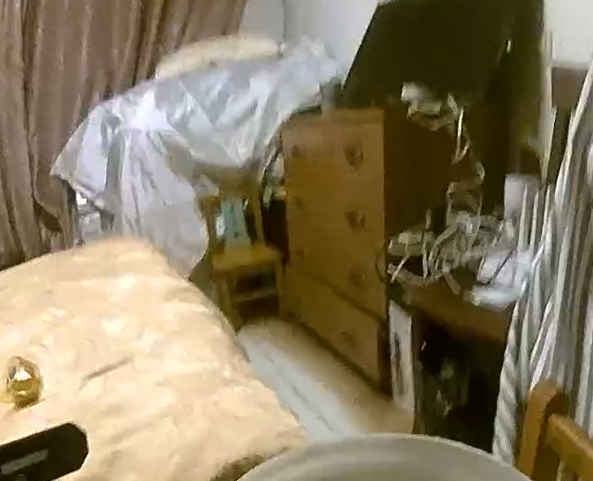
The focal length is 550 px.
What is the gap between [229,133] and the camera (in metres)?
2.294

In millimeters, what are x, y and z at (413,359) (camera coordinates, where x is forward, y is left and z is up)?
(1238, -275, -281)

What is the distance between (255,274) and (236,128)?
0.638 m

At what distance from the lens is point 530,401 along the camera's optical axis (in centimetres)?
44.9

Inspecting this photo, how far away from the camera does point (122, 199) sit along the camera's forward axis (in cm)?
222.9

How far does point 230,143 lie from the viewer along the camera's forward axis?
7.514 ft

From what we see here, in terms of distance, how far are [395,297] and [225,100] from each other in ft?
4.470

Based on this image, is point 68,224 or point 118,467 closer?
point 118,467

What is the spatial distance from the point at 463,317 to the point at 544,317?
26.3 cm

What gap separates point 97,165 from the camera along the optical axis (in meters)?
2.407

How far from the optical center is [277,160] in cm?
227.8

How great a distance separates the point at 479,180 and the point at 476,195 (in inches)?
1.63

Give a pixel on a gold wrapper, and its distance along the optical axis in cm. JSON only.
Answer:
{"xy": [23, 380], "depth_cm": 65.0}

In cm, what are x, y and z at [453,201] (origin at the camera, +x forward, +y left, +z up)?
(137.8, -40.1, 10.9)

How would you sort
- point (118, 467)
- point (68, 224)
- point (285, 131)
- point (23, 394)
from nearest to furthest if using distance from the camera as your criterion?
point (118, 467) < point (23, 394) < point (285, 131) < point (68, 224)

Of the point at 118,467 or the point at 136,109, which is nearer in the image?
the point at 118,467

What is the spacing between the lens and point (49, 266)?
143.6cm

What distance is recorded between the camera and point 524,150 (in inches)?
55.33
